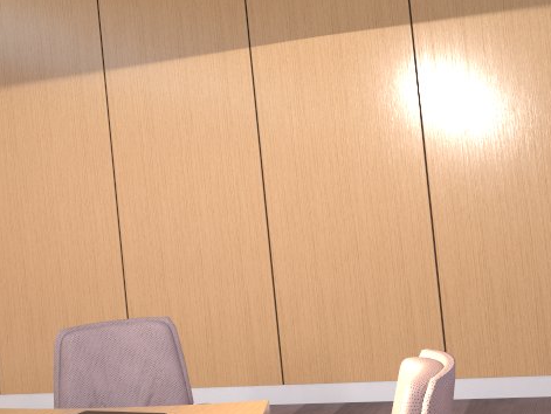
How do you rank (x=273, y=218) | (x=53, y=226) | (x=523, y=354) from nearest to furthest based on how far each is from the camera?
(x=523, y=354) → (x=273, y=218) → (x=53, y=226)

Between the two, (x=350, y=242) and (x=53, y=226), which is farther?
(x=53, y=226)

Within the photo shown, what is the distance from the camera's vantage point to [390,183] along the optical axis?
262 inches

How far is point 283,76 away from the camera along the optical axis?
6833 millimetres

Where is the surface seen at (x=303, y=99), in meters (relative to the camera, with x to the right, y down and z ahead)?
(0.18, -0.70, 6.80)

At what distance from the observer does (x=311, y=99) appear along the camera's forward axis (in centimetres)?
678

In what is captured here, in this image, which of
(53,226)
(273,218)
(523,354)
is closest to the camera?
(523,354)

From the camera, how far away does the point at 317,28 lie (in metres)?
6.75

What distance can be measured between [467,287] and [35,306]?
10.1 feet

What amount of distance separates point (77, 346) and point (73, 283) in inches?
133

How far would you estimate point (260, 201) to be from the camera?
6917 mm

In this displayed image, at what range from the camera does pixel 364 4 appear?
6.65 meters

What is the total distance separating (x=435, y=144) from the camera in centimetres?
656

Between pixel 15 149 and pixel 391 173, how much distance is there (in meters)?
2.75

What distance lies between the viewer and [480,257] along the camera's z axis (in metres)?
6.51

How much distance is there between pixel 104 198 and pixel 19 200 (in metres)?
0.68

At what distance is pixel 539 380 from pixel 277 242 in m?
1.85

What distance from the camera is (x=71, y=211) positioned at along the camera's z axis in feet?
24.1

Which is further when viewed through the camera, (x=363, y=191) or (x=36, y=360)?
(x=36, y=360)

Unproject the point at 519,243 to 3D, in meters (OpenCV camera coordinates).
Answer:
(1.50, 0.22, 6.44)

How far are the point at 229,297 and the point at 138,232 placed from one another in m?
0.80

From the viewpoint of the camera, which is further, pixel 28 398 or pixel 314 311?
pixel 28 398

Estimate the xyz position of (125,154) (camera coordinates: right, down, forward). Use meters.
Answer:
(-1.04, -0.36, 7.19)
